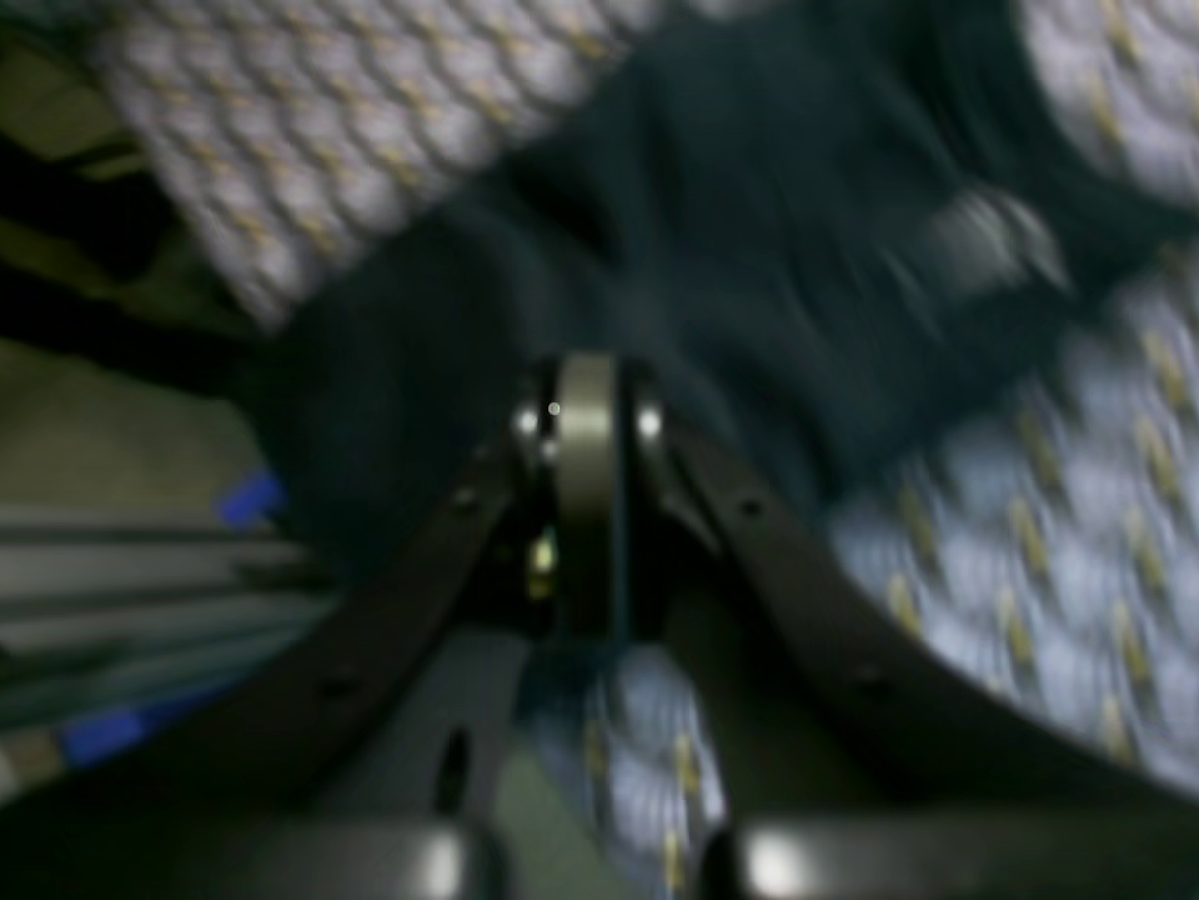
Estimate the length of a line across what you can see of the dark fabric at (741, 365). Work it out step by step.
True size ~ 15.1 cm
Endpoints: (559, 130), (840, 494)
Apparent size = sqrt((840 - 559)**2 + (494 - 130)**2) = 460 px
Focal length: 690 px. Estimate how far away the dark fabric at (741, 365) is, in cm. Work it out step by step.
Distance = focal length * true size / apparent size = 690 * 15.1 / 460 = 22.6 cm
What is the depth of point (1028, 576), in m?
0.190
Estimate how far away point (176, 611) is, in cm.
25.2
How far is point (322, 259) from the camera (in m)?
0.253
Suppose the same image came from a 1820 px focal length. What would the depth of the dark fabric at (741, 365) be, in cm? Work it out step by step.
Distance = focal length * true size / apparent size = 1820 * 15.1 / 460 = 59.7 cm
